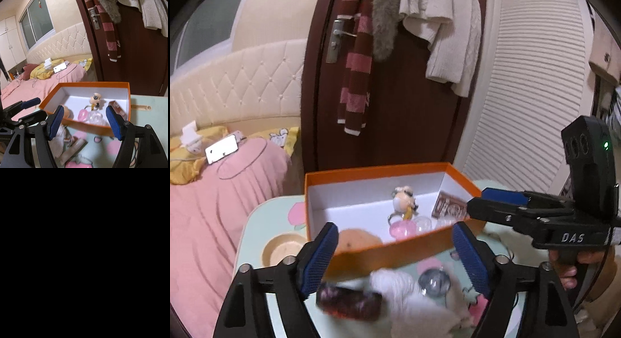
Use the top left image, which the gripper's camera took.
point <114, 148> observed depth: 119mm
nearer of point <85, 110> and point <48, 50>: Point <85, 110>
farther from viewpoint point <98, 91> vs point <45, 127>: Point <98, 91>
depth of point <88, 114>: 208mm
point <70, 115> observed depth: 232mm
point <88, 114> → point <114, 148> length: 118mm
